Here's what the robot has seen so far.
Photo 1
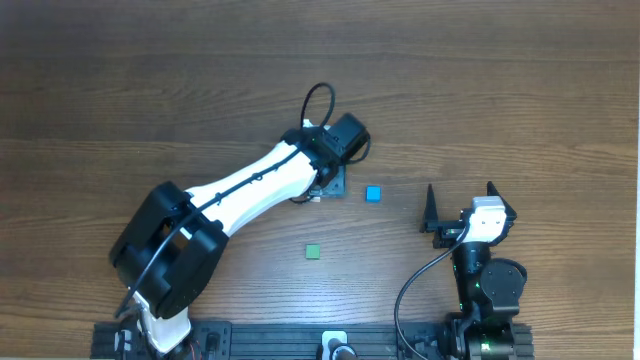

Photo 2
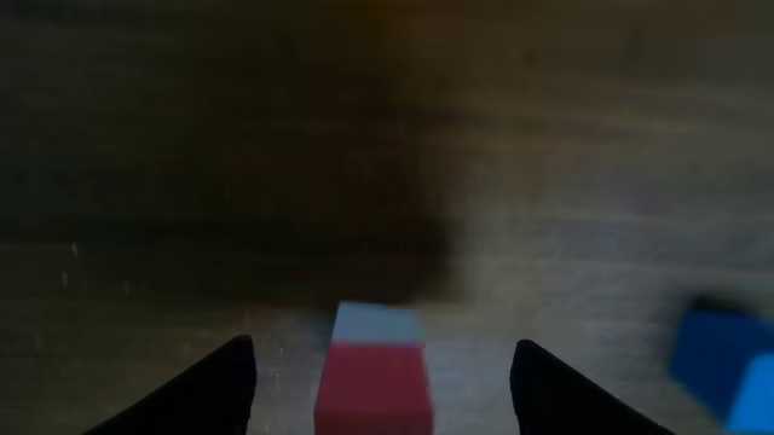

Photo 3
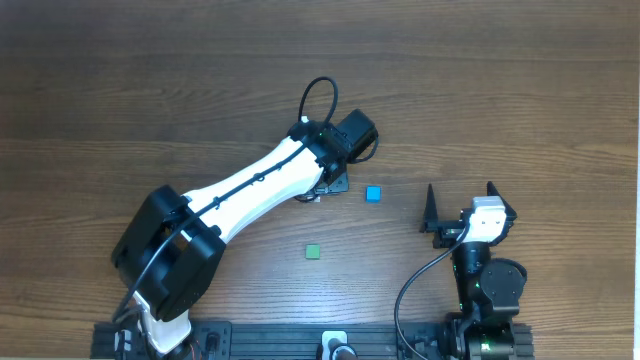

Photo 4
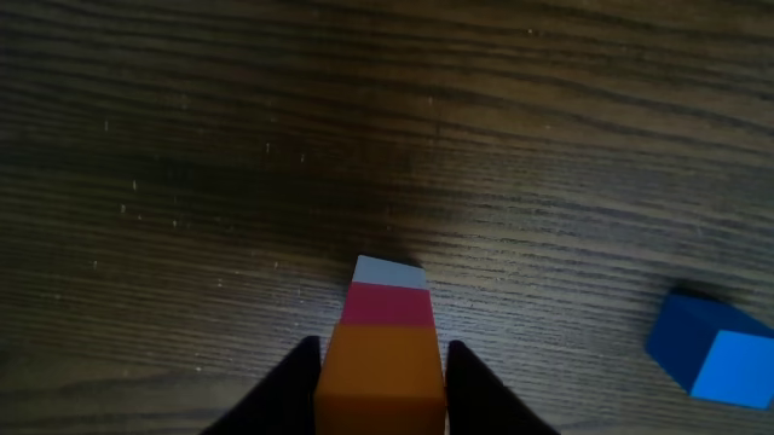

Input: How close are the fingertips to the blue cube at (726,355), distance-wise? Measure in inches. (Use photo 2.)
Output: 4.2 inches
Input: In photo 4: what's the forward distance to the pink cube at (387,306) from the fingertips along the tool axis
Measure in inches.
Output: 0.6 inches
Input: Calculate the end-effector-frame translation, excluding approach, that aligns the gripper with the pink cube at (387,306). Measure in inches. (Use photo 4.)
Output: 0.0 inches right, 0.2 inches up
